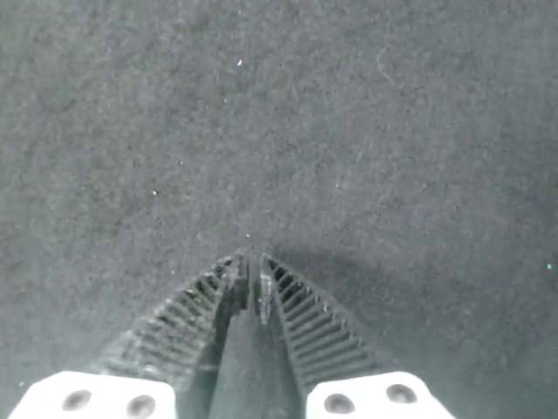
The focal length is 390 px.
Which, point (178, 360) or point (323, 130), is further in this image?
point (323, 130)

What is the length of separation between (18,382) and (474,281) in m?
0.159

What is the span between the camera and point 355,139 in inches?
5.57

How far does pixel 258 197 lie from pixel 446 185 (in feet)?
0.216

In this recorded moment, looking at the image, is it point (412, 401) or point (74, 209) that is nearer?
point (412, 401)

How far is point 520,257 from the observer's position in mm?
140

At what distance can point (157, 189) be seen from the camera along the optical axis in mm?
137

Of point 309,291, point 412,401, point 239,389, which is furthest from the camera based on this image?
point 239,389

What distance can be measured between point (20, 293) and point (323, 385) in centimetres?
11.3

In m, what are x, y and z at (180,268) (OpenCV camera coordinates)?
(-0.032, 0.022, 0.135)

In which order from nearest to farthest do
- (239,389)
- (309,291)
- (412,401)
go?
(412,401) < (309,291) < (239,389)

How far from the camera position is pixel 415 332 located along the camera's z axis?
13.4 centimetres

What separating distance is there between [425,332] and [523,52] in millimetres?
106

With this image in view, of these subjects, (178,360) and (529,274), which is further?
(529,274)

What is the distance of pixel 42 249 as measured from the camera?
0.136 metres

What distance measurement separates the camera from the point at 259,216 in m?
0.136

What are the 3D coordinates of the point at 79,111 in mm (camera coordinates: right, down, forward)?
(-70, -33, 144)

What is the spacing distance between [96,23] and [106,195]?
0.065 metres

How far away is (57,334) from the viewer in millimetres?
134

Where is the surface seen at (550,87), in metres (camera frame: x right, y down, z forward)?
(0.100, -0.042, 0.144)

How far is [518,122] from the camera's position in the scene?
0.143 m

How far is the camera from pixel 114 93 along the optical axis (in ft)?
0.475
